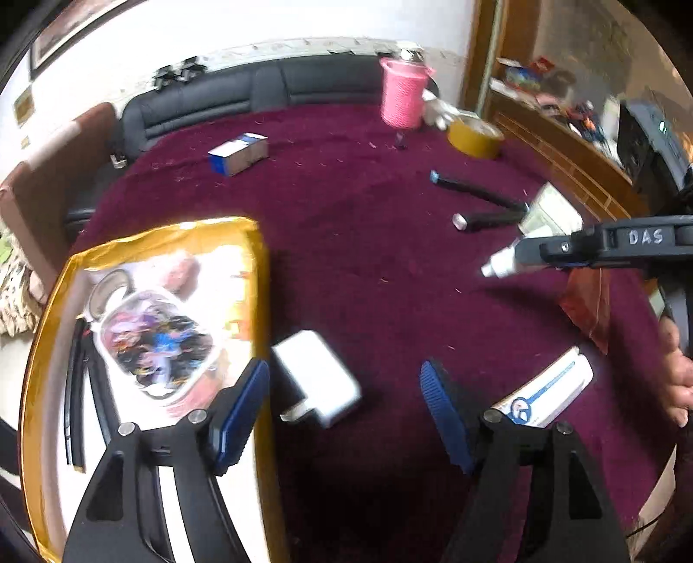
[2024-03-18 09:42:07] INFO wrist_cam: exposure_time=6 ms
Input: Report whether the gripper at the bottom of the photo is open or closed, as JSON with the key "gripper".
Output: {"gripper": "open"}
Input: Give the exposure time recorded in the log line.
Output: 6 ms
Input: How far back from the lens is the maroon table @ [368, 243]?
Output: 244 mm
Input: the depth at the white charger block @ [318, 383]?
Output: 129 mm
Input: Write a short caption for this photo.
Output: Gripper over a cluttered maroon table
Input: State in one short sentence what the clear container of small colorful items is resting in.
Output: The clear container is in the white tray with a gold rim.
Input: Estimate the camera's range to the spot at pixel [172, 263].
Output: 183 mm
